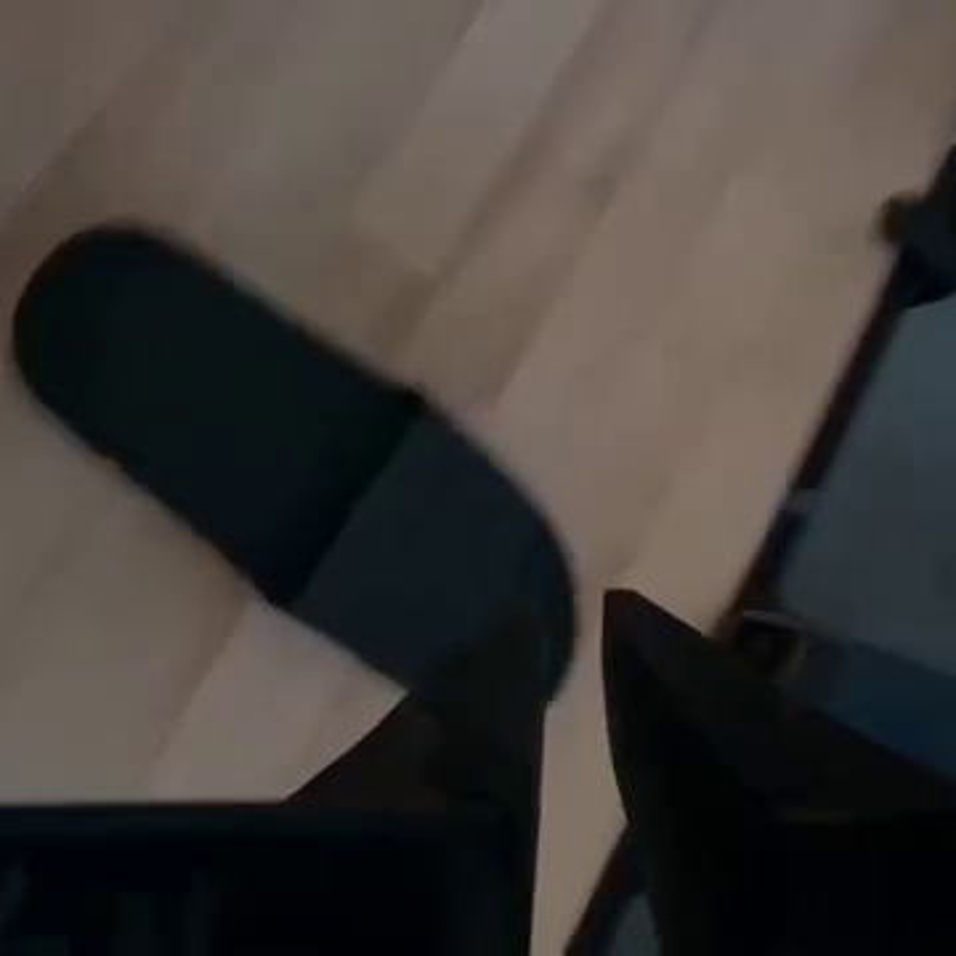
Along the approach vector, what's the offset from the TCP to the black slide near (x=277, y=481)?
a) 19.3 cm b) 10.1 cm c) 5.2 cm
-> a) 19.3 cm
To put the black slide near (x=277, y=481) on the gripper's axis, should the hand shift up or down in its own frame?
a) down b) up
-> a) down
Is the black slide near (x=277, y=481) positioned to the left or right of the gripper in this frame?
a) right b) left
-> b) left
